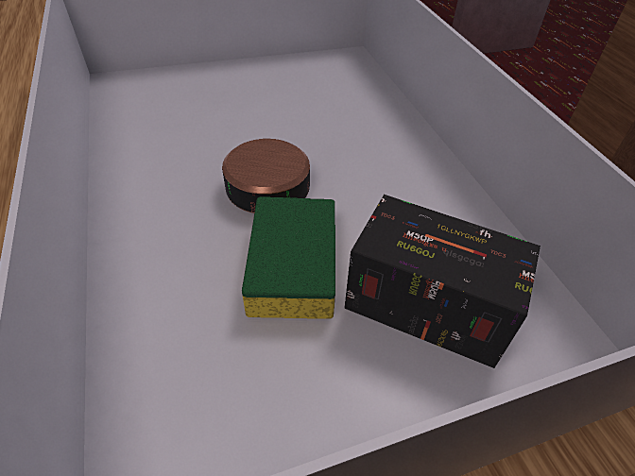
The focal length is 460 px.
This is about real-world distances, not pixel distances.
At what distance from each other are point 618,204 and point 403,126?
0.944ft

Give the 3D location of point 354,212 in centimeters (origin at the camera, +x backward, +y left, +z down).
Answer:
(-45.7, -3.8, -2.6)

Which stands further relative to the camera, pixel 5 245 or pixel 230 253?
pixel 230 253

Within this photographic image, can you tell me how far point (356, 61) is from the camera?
0.68m

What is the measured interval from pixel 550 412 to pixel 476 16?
8.070ft

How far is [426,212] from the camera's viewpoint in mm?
353

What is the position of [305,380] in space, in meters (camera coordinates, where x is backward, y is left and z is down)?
(-0.335, 0.008, 0.103)

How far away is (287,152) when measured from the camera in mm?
463

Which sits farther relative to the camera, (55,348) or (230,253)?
(230,253)

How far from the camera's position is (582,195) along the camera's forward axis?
1.174ft

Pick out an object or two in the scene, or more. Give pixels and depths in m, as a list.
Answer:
- sponge [291, 259]: 0.369 m
- box [441, 279]: 0.309 m
- can [265, 172]: 0.441 m

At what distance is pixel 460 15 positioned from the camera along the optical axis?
2.26 m

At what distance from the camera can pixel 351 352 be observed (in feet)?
1.15

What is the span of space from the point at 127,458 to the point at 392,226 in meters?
0.23

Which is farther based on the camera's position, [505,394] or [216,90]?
[216,90]

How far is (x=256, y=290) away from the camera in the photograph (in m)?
0.35

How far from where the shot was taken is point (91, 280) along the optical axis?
393 mm

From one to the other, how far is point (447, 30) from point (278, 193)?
0.856 ft
